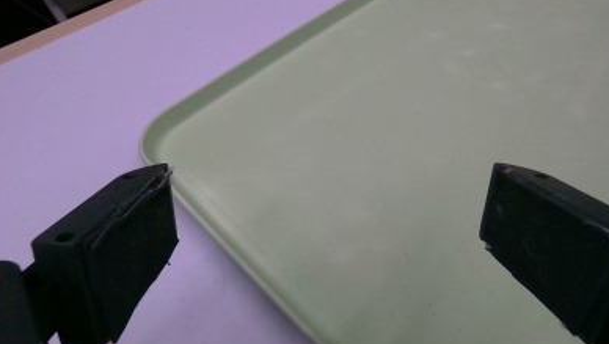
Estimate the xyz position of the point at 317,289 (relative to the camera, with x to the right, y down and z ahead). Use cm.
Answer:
(0.6, 5.5, 15.7)

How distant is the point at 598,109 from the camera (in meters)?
0.21

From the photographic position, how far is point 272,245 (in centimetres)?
17.4

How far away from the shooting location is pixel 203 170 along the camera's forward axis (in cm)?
21.2

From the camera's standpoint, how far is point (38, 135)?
0.26 meters

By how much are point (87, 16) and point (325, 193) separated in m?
0.43

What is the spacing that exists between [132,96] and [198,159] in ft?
0.35

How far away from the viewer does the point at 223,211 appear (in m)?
0.19

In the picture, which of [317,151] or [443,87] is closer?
[317,151]

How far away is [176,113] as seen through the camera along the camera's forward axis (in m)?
0.24

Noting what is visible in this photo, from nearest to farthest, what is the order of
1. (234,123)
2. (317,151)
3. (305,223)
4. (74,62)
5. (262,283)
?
(262,283), (305,223), (317,151), (234,123), (74,62)

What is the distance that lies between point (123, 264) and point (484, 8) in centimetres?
34.1

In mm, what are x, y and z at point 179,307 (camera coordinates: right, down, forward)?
(-60, 65, 161)

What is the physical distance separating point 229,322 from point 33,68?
12.83 inches

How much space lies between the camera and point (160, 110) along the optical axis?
0.26 meters

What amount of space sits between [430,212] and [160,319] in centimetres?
14.3

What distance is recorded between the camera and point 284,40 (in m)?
0.28

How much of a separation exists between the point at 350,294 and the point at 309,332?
0.03 metres

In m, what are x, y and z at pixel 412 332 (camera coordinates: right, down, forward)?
(0.045, 0.067, 0.141)

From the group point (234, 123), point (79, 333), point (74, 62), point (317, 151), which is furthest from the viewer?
point (74, 62)

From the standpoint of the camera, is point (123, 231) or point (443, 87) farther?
point (443, 87)

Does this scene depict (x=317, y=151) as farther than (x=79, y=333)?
Yes

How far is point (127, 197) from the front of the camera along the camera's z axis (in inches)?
2.96
